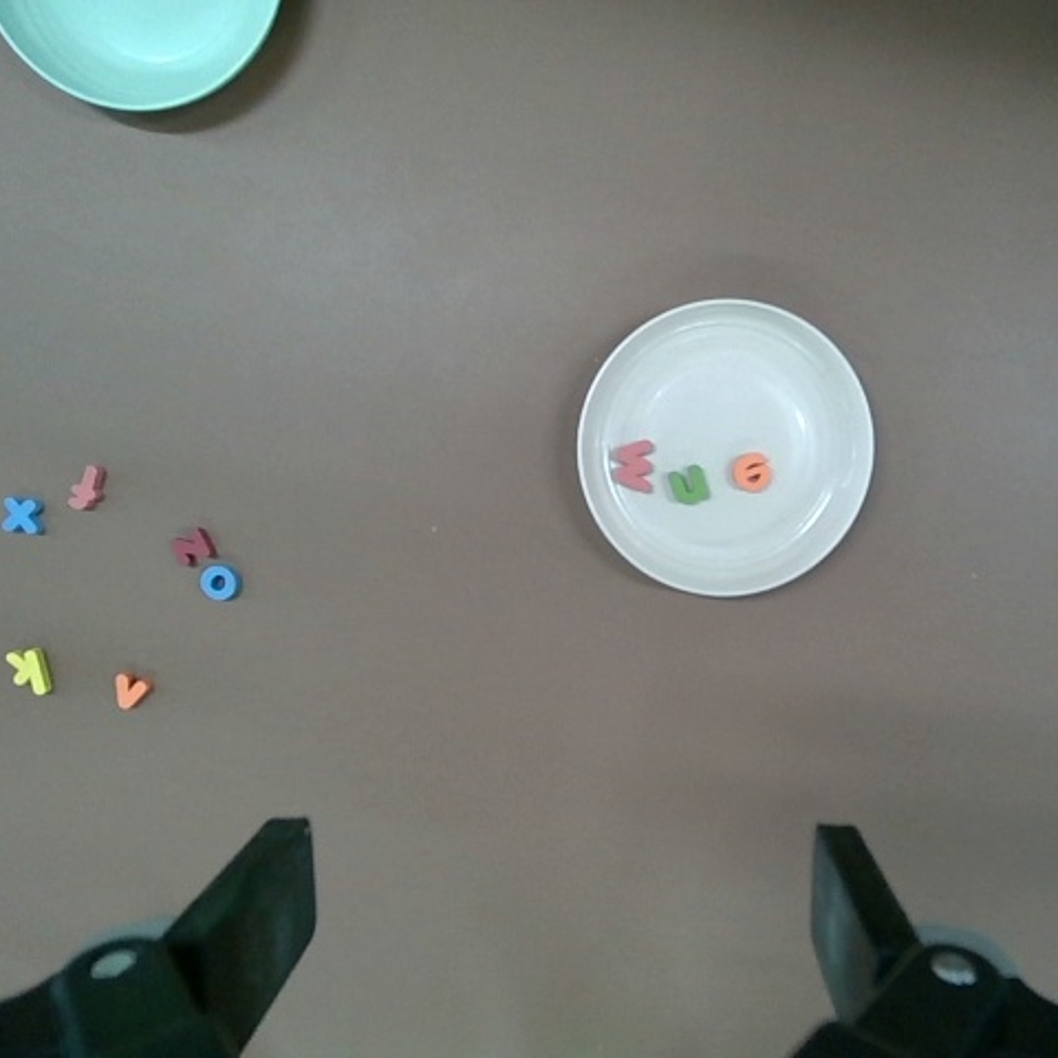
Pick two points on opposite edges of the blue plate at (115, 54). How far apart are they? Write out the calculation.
Physical span: about 14.8 cm
Edges: (20, 56), (252, 56)
Span in pixels = 252 - 20 = 232 px
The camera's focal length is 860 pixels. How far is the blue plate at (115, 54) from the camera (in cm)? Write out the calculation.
Distance = focal length * physical span / span in pixels = 860 * 14.8 / 232 = 54.9 cm
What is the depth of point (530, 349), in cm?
59.1
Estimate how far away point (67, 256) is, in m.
0.588
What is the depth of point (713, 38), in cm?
56.5
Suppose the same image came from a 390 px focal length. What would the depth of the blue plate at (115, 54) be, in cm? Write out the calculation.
Distance = focal length * physical span / span in pixels = 390 * 14.8 / 232 = 24.9 cm
